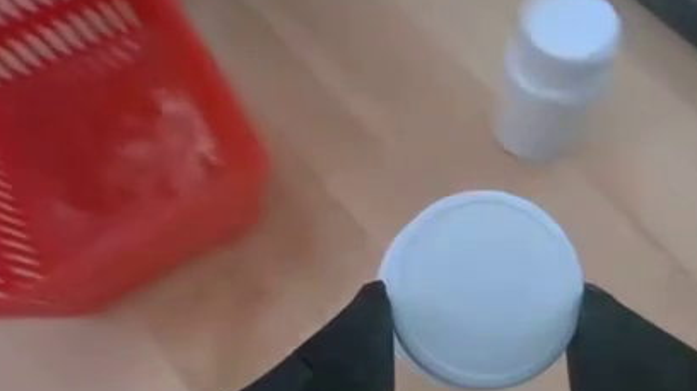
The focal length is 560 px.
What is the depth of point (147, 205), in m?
0.247
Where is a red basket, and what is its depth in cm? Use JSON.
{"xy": [77, 156], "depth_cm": 25.6}
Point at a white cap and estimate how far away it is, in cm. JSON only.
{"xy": [480, 267], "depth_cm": 9.6}
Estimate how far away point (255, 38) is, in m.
0.286
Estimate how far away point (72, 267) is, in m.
0.179
